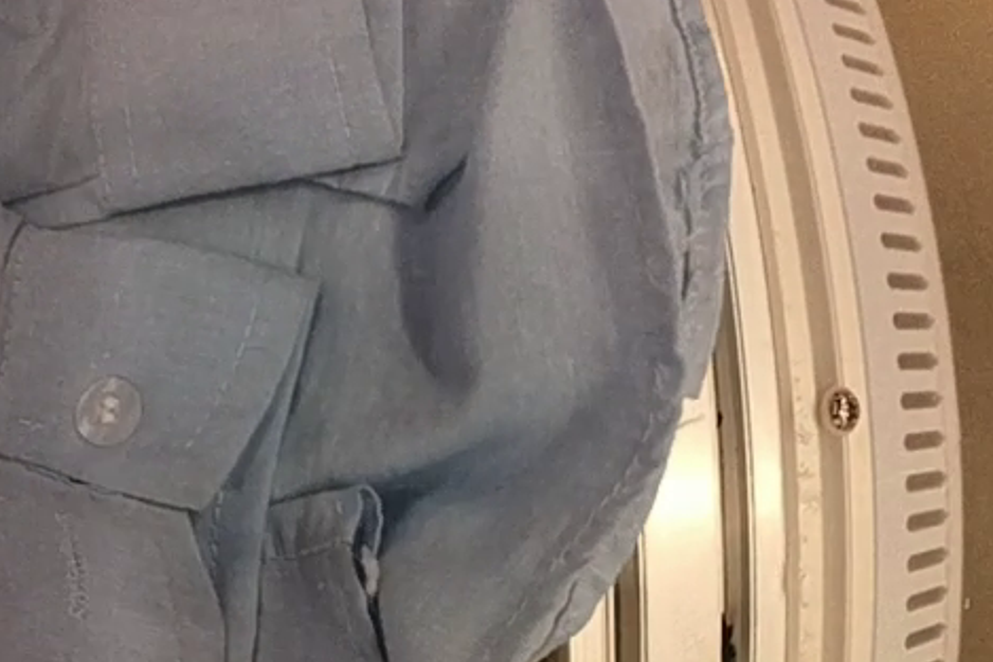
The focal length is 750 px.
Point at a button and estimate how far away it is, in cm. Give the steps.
Location: (113, 405)
Opposite edges: (109, 377), (109, 445)
Size in pixels = 445 - 377 = 68 px
Physical size ≈ 1.1 cm
Distance from the camera = focal length × physical size / size in pixels = 750 × 1.1 / 68 = 12.1 cm
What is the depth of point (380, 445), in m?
0.112
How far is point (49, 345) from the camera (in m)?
0.120
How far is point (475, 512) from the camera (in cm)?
10.2
